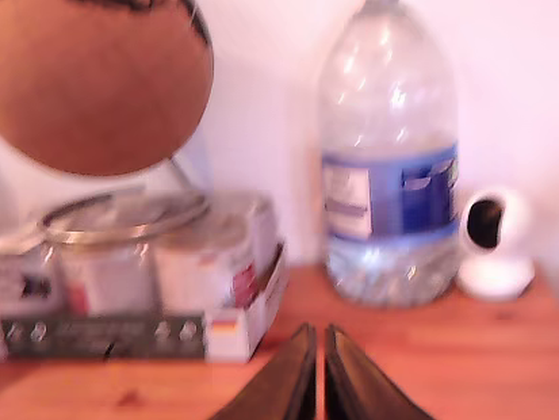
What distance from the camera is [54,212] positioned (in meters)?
0.738

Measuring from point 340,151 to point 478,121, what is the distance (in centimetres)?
17.3

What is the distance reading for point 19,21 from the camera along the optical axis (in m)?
0.592

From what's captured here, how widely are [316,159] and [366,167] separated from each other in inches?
4.94

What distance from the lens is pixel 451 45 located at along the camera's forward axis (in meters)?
0.675

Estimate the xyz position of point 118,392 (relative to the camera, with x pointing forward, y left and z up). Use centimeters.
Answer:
(57.8, 14.9, -16.9)

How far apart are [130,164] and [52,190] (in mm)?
227

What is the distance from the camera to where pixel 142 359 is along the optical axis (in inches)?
24.76

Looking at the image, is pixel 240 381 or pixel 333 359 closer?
pixel 333 359

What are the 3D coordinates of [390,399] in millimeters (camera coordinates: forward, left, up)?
(96, -18, -30)

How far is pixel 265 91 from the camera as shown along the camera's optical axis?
0.733 metres

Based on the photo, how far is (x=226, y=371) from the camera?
0.592 metres

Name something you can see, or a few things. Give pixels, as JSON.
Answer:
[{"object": "water bottle", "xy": [389, 157]}]

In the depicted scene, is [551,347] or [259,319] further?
[259,319]

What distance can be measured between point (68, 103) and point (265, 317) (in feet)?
0.968

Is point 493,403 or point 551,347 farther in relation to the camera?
point 551,347

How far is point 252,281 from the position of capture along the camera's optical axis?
0.623 meters

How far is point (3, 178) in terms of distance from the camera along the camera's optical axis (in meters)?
0.840
